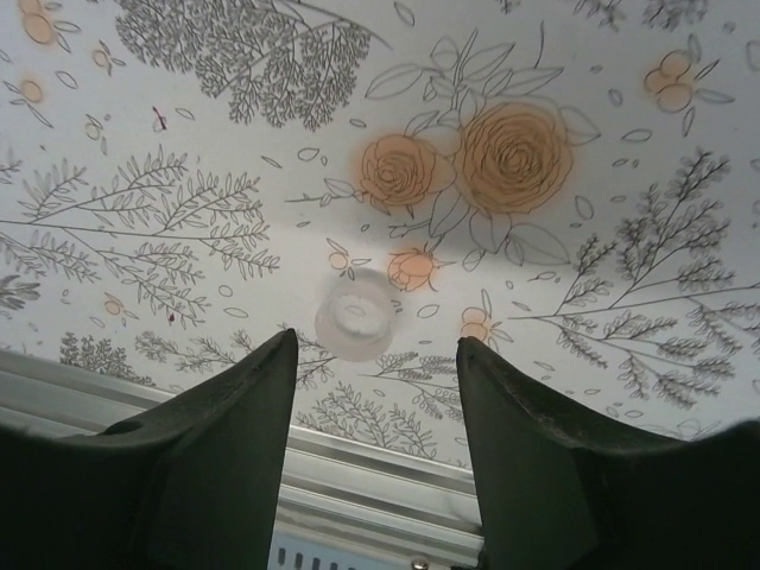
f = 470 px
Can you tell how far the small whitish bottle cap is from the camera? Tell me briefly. Estimated at 20.3 centimetres.
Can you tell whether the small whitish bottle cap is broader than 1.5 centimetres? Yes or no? Yes.
